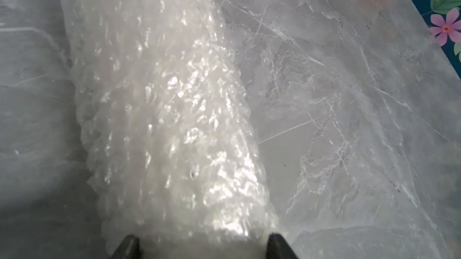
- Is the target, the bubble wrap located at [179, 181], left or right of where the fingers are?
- Left.
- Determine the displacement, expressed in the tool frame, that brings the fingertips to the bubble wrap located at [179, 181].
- 11 millimetres to the left; 21 millimetres up; 9 millimetres forward.
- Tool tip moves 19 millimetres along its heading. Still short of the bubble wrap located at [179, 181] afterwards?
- No.
